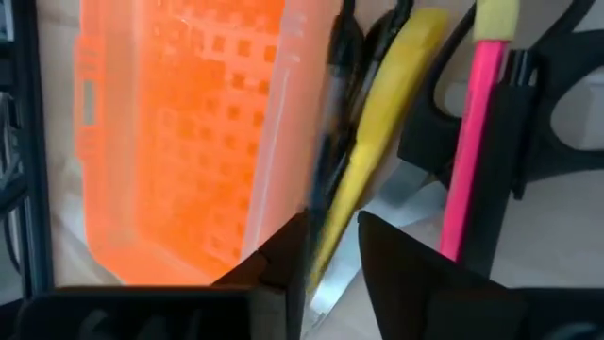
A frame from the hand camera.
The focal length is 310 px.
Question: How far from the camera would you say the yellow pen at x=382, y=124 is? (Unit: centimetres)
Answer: about 10.7 centimetres

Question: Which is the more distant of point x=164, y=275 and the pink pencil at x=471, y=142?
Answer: point x=164, y=275

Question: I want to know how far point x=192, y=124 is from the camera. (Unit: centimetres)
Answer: about 18.8 centimetres

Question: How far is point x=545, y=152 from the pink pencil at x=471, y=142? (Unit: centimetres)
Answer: about 1.9 centimetres

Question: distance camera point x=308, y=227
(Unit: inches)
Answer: about 3.7 inches

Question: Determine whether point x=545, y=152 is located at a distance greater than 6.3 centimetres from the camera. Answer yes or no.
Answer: yes

